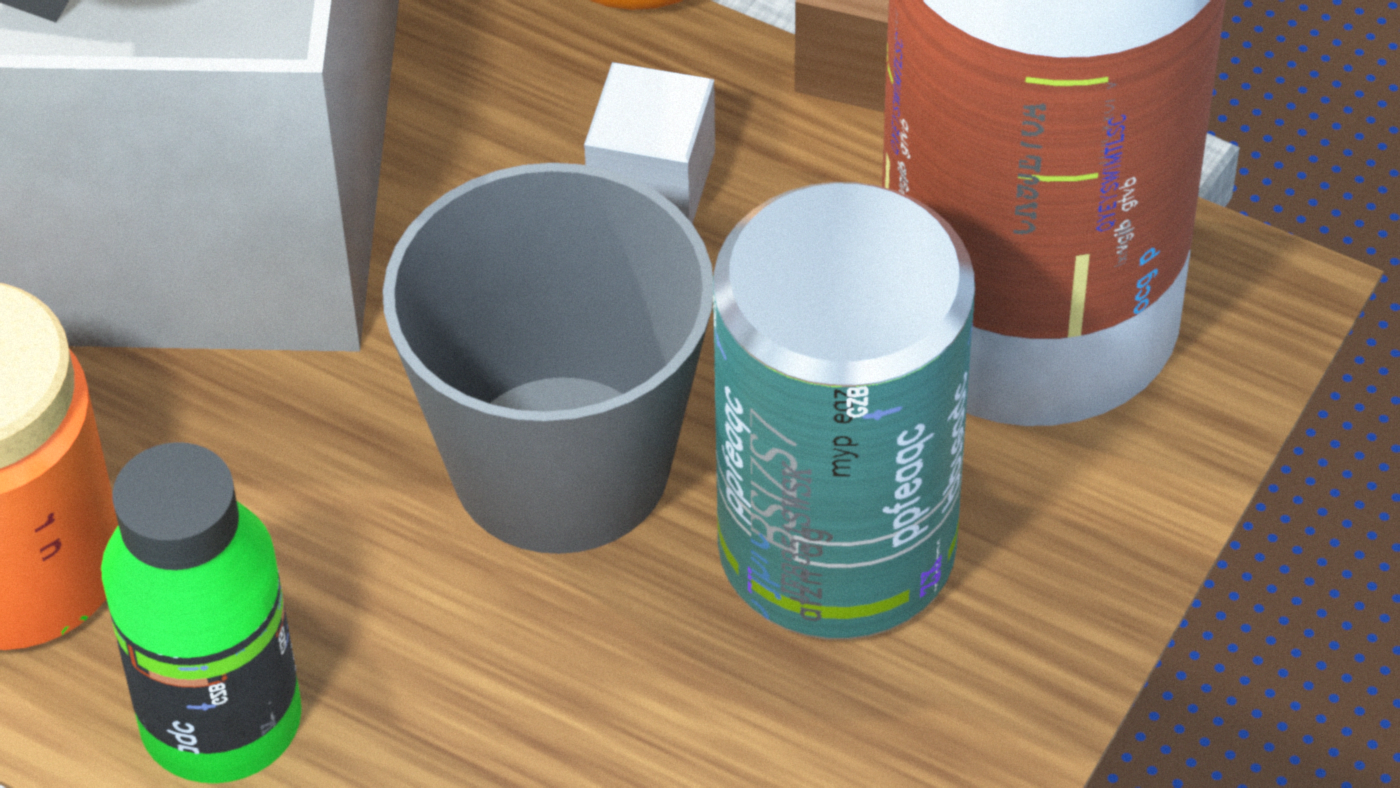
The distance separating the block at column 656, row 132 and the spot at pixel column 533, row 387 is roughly eight centimetres.
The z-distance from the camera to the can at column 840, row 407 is ninety-five centimetres.
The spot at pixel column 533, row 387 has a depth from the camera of one hundred nine centimetres.
